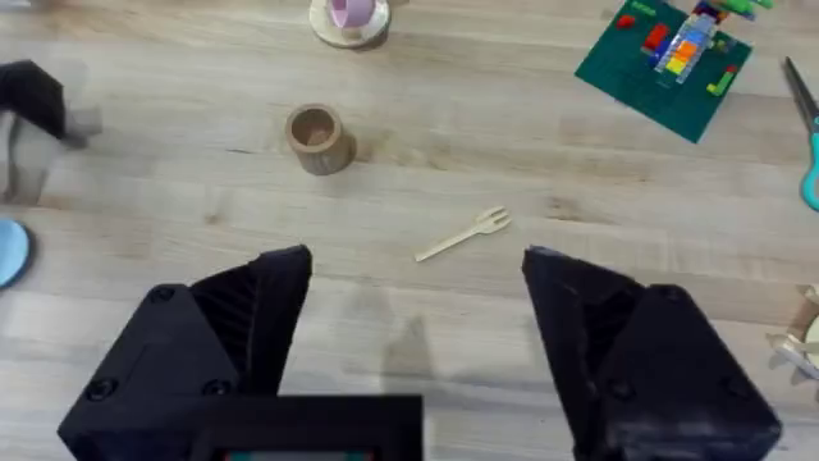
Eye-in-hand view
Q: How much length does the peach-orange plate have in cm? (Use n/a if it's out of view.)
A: n/a
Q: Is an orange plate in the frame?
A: no
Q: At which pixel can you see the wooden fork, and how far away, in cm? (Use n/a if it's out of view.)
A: (463, 236), 49.5 cm
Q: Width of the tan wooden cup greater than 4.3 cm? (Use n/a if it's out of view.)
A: yes
